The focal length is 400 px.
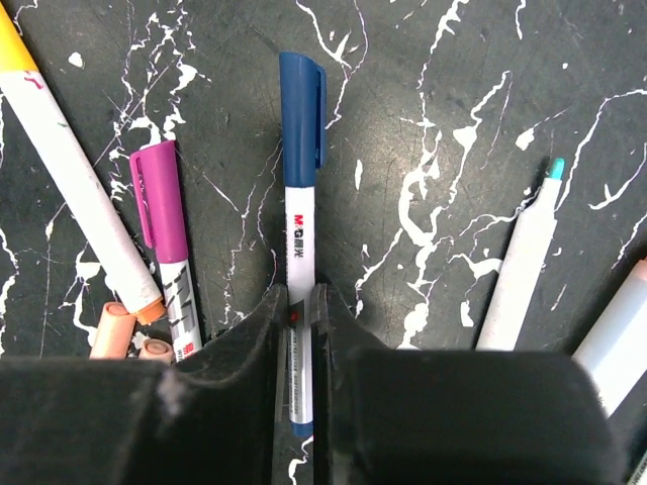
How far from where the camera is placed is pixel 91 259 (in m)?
0.149

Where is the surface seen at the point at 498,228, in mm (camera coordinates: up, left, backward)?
(6, -64, -146)

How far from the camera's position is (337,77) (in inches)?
5.23

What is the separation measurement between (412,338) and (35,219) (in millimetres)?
150

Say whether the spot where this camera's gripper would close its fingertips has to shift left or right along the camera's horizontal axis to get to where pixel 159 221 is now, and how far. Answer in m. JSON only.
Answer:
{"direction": "left", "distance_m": 0.048}

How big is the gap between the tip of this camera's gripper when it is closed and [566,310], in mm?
103

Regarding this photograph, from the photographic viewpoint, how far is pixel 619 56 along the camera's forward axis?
13.1cm

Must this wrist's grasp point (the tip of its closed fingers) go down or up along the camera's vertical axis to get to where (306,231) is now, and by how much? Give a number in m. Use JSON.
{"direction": "up", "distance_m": 0.022}

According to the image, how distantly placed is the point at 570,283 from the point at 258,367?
0.437 ft

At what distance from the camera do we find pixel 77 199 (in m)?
0.133

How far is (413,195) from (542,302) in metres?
0.067

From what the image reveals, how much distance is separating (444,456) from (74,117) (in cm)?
15.5

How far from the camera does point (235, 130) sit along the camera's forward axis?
13.7 centimetres

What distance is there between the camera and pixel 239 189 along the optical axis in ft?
0.467

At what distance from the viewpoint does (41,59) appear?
13.1 cm

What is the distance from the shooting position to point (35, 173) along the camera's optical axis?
0.462 ft

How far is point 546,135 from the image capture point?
0.137 metres

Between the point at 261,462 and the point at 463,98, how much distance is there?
0.124 metres

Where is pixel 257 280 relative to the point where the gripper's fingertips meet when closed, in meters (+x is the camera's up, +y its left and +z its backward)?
(0.004, 0.017, -0.002)

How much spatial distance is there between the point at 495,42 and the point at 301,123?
0.230 ft

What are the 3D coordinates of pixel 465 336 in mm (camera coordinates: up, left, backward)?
(-36, -56, -157)

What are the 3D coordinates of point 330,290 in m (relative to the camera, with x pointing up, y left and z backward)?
(-0.015, -0.002, -0.133)
